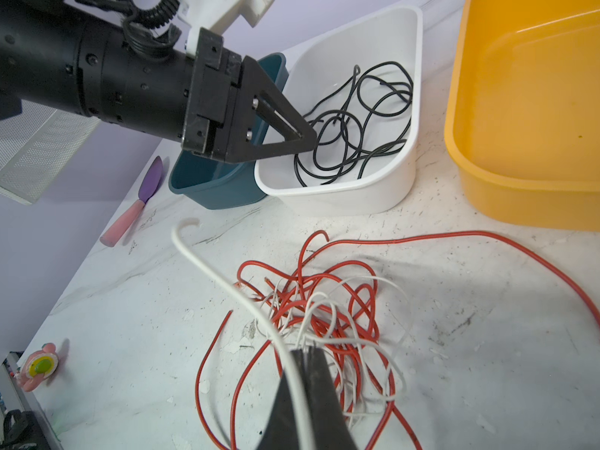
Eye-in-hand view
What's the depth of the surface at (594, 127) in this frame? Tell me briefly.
It's 18.6 centimeters away.
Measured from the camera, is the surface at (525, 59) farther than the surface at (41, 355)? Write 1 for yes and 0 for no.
0
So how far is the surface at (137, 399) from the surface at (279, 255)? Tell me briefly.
That's roughly 22.0 centimeters.
